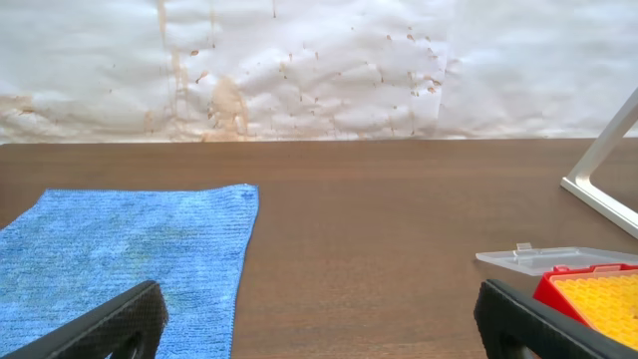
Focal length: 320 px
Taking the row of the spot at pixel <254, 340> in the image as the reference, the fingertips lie above it.
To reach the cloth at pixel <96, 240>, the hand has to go left.
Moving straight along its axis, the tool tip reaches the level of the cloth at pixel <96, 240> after 20.7 centimetres.
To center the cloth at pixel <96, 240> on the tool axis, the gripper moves 25.7 centimetres to the left and 14.8 centimetres down.
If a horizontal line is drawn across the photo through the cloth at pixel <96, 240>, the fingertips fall below it.
